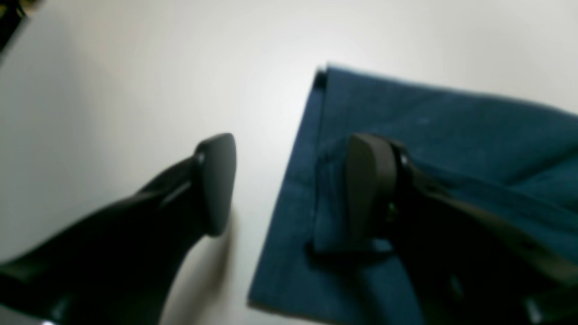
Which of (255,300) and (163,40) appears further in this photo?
(163,40)

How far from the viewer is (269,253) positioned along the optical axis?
0.520 feet

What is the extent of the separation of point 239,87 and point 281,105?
3.9 cm

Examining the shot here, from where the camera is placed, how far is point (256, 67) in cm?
20.5

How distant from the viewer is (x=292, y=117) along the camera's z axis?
19.0cm

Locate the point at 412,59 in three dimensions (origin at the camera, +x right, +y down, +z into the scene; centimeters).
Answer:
(10.0, -8.9, 20.5)

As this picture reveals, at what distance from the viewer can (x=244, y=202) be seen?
17.0 centimetres

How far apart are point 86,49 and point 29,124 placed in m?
0.08

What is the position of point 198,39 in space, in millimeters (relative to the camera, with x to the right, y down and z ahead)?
(-82, -109, 212)

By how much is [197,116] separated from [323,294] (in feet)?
0.51

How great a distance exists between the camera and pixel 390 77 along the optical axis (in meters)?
0.20

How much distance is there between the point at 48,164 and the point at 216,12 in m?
0.18

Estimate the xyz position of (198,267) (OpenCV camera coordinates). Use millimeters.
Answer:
(-61, 66, 158)

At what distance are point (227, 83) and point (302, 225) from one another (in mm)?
128

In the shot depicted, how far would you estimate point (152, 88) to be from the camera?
0.654ft

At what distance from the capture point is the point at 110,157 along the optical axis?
0.18 m

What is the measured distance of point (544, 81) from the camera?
0.643 ft

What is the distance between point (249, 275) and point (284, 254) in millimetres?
26

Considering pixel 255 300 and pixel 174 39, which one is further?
pixel 174 39

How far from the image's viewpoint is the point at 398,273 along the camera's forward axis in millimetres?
151
